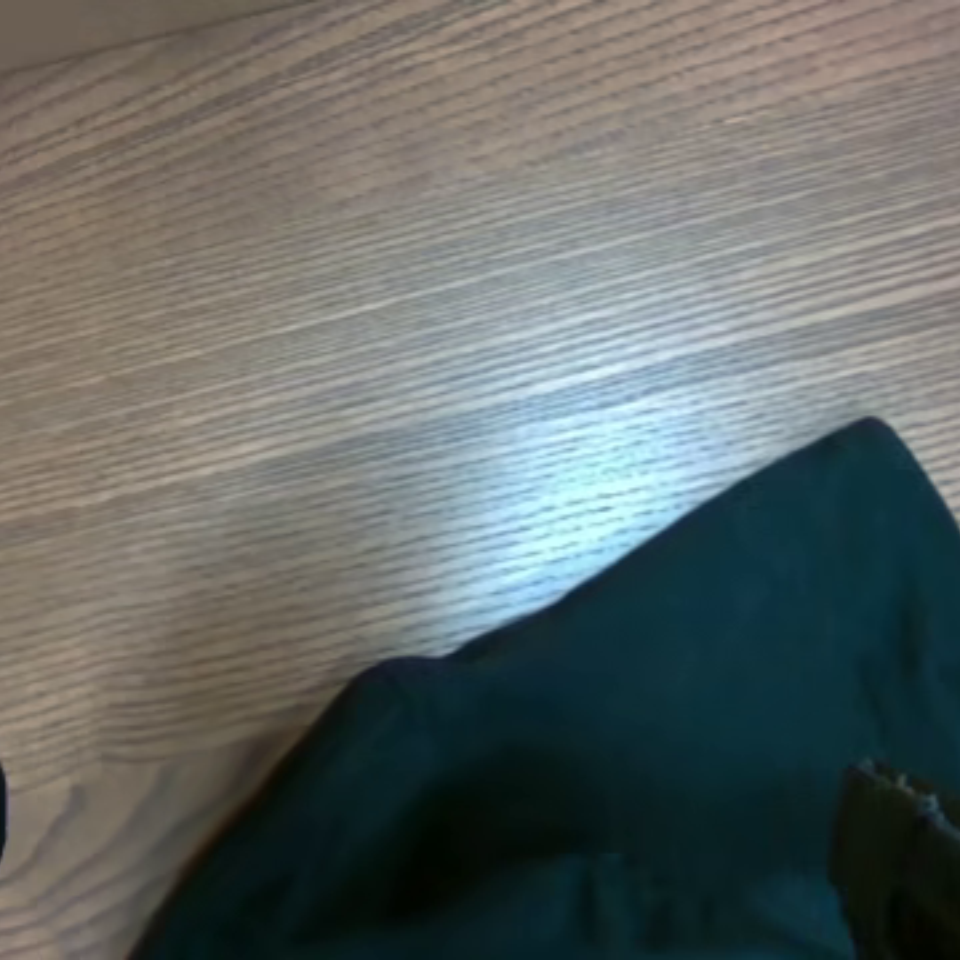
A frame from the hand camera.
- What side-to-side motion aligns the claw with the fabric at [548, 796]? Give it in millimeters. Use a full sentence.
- To line the gripper up with the fabric at [548, 796], it needs to move 39 mm right.
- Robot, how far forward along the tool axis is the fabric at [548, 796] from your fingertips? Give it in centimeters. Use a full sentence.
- Only counting the approach direction, the fabric at [548, 796] is forward of the fingertip plane by 13.0 cm.
